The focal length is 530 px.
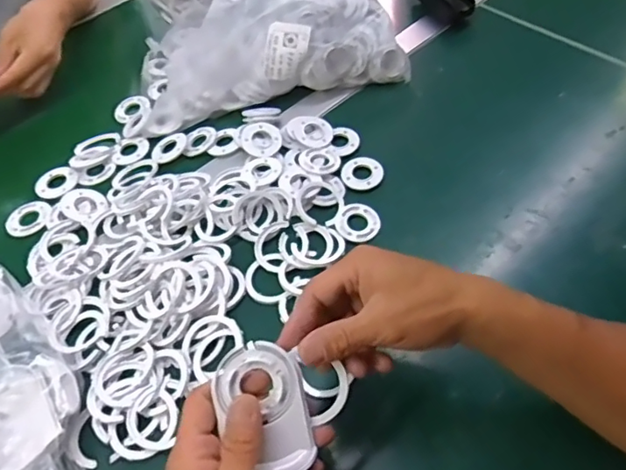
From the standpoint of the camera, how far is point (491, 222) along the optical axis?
20.16 inches

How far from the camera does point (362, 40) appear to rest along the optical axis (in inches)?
24.22

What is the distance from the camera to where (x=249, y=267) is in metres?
0.511

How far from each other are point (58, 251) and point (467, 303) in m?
0.417

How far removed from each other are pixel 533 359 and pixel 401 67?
1.347ft

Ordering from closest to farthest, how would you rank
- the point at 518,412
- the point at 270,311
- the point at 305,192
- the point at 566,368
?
1. the point at 566,368
2. the point at 518,412
3. the point at 270,311
4. the point at 305,192

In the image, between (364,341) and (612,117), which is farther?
(612,117)

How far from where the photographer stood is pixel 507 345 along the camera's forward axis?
1.137ft

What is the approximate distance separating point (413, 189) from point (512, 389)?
21.4 cm

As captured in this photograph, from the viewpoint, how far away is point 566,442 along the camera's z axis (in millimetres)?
387

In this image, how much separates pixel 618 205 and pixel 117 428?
1.595 feet

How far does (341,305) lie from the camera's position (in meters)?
0.387

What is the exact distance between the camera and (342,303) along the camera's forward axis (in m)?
0.386

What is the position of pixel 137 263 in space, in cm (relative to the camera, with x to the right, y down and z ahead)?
(-16.2, 2.4, 51.5)

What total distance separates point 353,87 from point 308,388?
0.375 metres

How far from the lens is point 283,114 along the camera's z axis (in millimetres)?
647

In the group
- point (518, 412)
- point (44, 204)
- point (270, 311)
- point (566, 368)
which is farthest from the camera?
point (44, 204)

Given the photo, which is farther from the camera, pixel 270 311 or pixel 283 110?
pixel 283 110

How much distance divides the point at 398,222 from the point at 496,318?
0.206 metres

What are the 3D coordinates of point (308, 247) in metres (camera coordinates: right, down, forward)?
(-0.003, 0.010, 0.510)

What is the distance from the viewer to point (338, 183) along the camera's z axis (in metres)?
0.557

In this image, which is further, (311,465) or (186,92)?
(186,92)

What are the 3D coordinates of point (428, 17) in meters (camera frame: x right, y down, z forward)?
(0.171, -0.323, 0.734)
